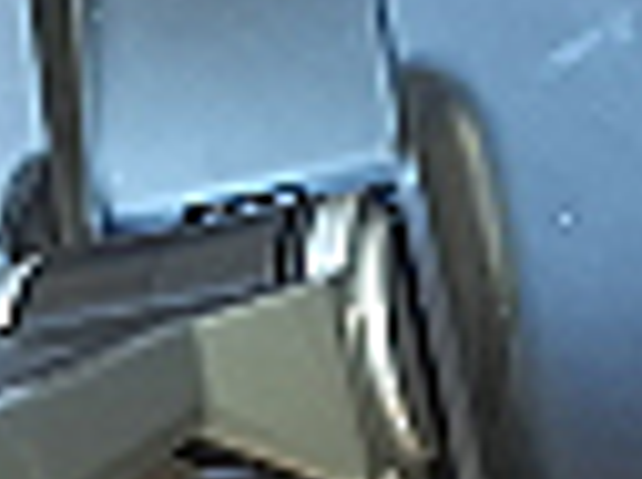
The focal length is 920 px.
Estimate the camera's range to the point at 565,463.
37.1 cm
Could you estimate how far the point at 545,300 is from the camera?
37.5 cm
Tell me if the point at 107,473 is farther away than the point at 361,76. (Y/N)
N
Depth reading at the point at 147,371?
23.9 cm
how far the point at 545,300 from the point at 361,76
14.3 cm
